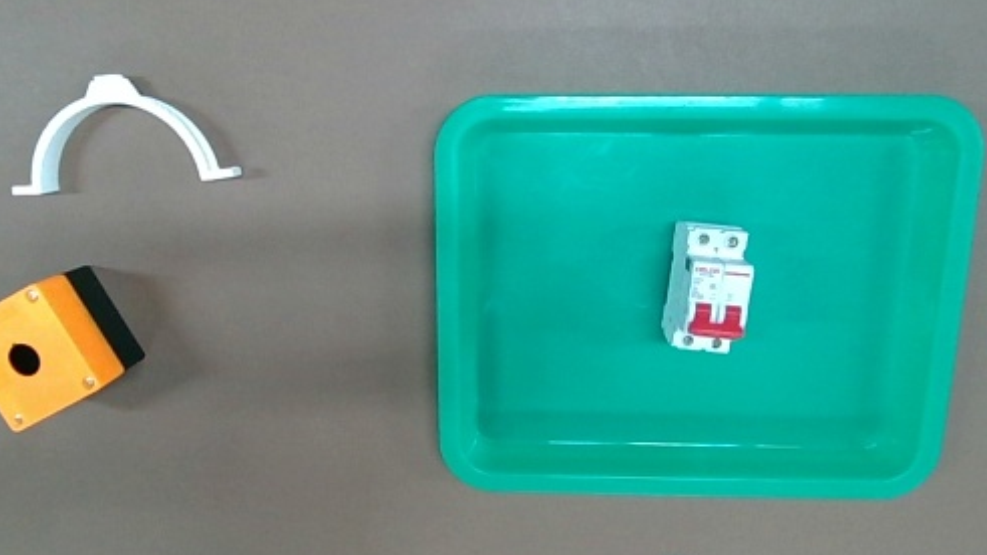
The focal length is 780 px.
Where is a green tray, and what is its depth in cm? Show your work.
Location: (561, 190)
Edge pixels: (437, 296), (961, 296)
Size in the image = 961 - 437 = 524 px
Real size ≈ 32.9 cm
Distance = focal length × real size / size in the image = 780 × 32.9 / 524 = 49.0 cm
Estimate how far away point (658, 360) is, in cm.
53.5
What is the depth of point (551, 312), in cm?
53.2
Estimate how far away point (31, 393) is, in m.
0.497
